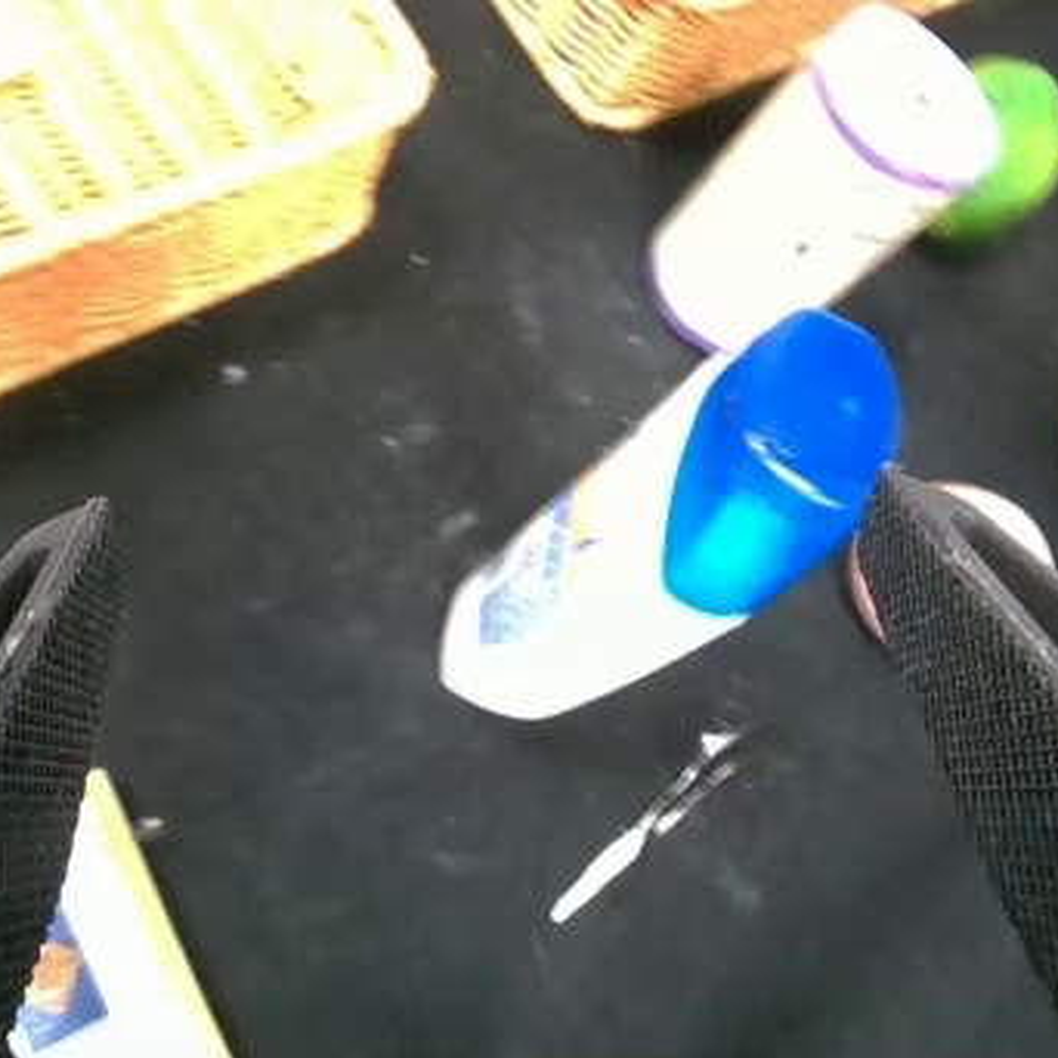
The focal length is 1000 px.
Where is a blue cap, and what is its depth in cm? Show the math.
Position in the image: (790, 447)
Opposite edges: (706, 612), (849, 327)
Size in the image = sqrt((849 - 706)**2 + (612 - 327)**2) = 319 px
Actual size ~ 6.0 cm
Depth = focal length * actual size / size in the image = 1000 * 6.0 / 319 = 18.8 cm
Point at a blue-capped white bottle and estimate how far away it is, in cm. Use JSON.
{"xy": [716, 505], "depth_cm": 18.5}
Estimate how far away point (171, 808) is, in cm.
28.1
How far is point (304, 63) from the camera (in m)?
0.35
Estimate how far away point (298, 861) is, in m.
0.29
